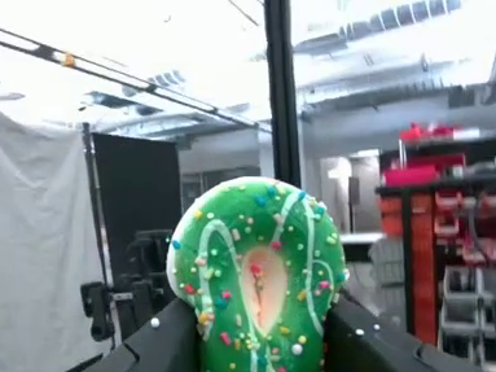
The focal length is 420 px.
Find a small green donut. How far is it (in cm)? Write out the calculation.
Location: (257, 267)
Edge pixels: (196, 313), (343, 259)
Size in pixels = sqrt((343 - 196)^2 + (313 - 259)^2) = 157 px
Physical size ≈ 3.4 cm
Distance = focal length * physical size / size in pixels = 420 * 3.4 / 157 = 9.1 cm
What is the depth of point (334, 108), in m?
4.416
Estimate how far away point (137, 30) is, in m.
3.460
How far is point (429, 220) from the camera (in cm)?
233.3
